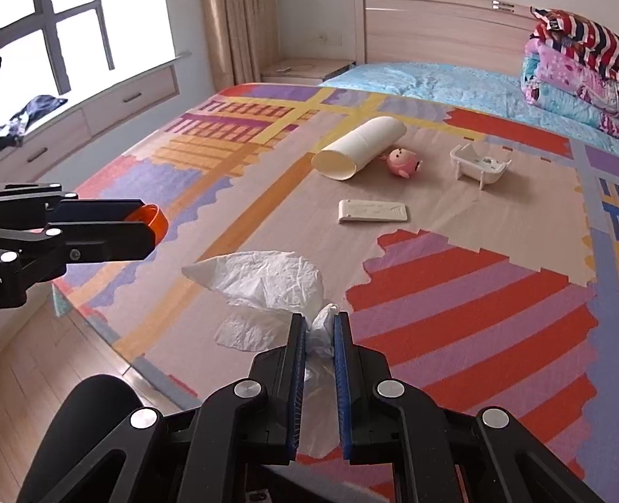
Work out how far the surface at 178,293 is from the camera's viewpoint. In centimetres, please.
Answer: 24.0 cm
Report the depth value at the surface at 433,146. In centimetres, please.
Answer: 35.0 cm
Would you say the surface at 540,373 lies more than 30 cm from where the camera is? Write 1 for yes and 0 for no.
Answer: 0
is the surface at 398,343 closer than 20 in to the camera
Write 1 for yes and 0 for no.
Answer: 1
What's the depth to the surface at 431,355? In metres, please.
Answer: 0.183 m
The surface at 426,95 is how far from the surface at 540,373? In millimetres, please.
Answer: 1361 mm
